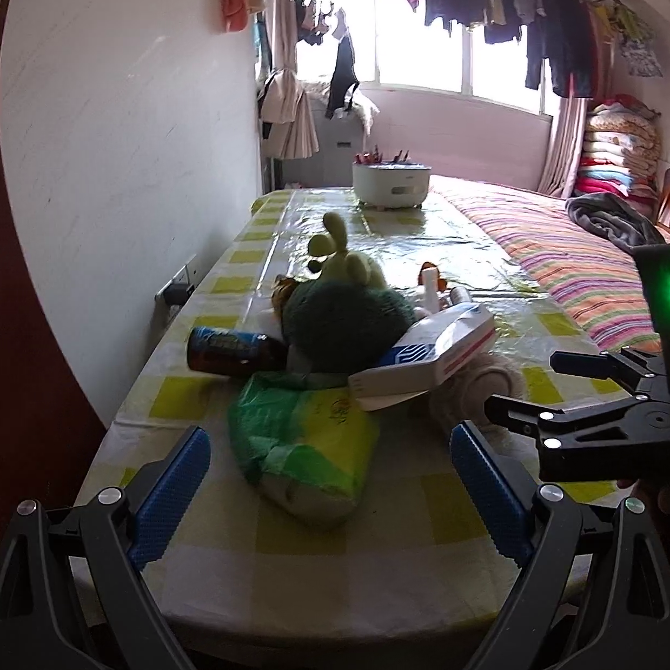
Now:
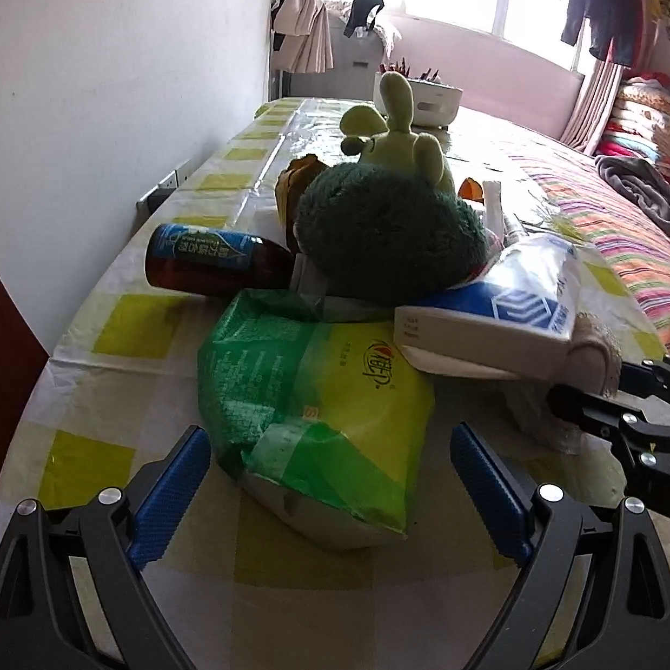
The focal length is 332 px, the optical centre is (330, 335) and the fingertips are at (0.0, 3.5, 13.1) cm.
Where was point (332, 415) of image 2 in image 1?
[311, 440]
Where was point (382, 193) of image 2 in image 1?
[330, 298]
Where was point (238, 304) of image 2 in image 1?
[253, 382]
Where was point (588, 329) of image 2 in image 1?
[490, 361]
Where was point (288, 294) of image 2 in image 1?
[285, 373]
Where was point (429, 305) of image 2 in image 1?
[367, 368]
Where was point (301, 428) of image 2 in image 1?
[292, 447]
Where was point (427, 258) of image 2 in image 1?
[362, 334]
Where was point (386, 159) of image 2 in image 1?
[333, 273]
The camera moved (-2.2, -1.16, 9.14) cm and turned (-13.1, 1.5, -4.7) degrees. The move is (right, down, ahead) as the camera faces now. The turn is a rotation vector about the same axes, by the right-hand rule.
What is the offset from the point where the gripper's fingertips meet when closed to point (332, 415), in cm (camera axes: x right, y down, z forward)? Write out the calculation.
Same point in image 1: (311, 440)
Lens distortion: too large to triangulate
Depth by eye ≈ 11.8 cm
Right of the camera = (x - centre x) * depth / focal length = (332 - 330) * 11.8 / 332 = 0.1 cm
Down from the camera = (y - centre y) * depth / focal length = (415 - 335) * 11.8 / 332 = 2.8 cm
Offset = (right, down, depth) - fingertips = (0.1, 2.8, 11.8) - (0.0, 3.5, 13.1) = (0.1, -0.7, -1.3) cm
Would closing now pinch that exact spot? yes
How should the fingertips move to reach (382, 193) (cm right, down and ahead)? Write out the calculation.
Same point in image 1: (330, 298)
Lens distortion: too large to triangulate
Depth by eye ≈ 14.1 cm
Right of the camera ≈ 2.4 cm
Down from the camera ≈ -6.5 cm
Offset = (right, down, depth) - fingertips = (2.4, -6.5, 14.1) - (0.0, 3.5, 13.1) = (2.4, -10.0, 1.0) cm
Would closing now pinch that exact spot? no
